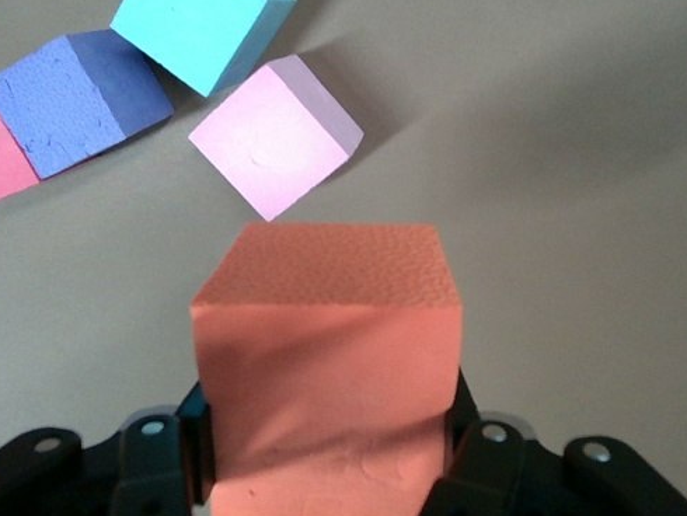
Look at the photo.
**Question:** Is the pink block @ <279, 133> more than 0.04 meters in width?
[A] Yes
[B] No
**Answer:** A

**Question:** The pink block @ <279, 133> vs the orange block @ <327, 326>, which is nearer the lens?
[A] the orange block
[B] the pink block
**Answer:** A

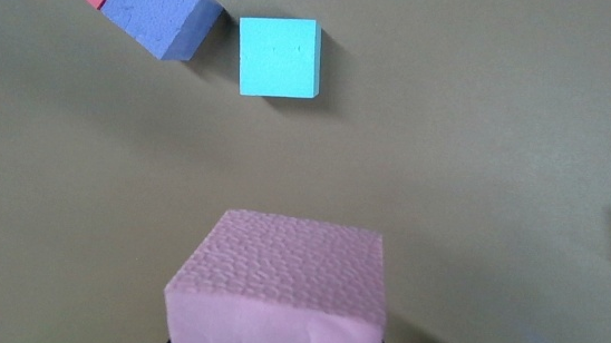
**Question:** Is the blue block @ <279, 48> more than 0.1 meters in width?
[A] No
[B] Yes
**Answer:** A

